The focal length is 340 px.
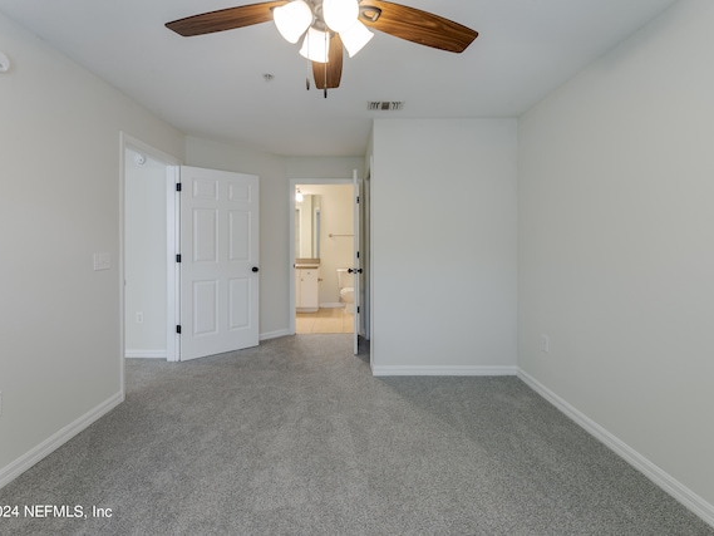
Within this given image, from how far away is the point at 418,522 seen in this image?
1432mm

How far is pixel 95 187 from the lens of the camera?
2.41 m

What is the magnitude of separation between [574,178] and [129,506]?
10.1 ft

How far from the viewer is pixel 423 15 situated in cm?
129

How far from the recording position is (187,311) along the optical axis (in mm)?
3616

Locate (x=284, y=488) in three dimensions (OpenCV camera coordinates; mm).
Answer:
(-349, 1073, 1673)

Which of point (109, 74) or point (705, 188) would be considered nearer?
point (705, 188)

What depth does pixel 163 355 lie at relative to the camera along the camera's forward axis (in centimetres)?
369

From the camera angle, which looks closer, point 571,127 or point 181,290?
point 571,127

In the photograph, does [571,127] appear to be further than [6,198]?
Yes

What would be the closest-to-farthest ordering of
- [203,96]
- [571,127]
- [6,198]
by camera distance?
[6,198]
[571,127]
[203,96]

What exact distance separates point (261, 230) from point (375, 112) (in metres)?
2.16

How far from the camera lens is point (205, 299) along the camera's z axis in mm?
3722

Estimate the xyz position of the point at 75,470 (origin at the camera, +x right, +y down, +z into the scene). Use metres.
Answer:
(-1.47, 1.06, 1.87)

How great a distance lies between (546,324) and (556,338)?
0.49 feet

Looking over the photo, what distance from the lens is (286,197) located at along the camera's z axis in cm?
454

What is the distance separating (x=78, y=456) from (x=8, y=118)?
72.3 inches

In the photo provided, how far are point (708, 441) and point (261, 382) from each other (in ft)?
9.45

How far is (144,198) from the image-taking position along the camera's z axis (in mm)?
3622

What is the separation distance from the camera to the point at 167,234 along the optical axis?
3565 mm

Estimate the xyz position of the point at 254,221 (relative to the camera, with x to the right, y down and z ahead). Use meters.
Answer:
(-1.20, -0.54, 4.06)

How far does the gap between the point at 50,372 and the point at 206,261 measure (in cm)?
179

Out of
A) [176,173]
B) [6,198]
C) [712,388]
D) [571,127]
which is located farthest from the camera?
[176,173]
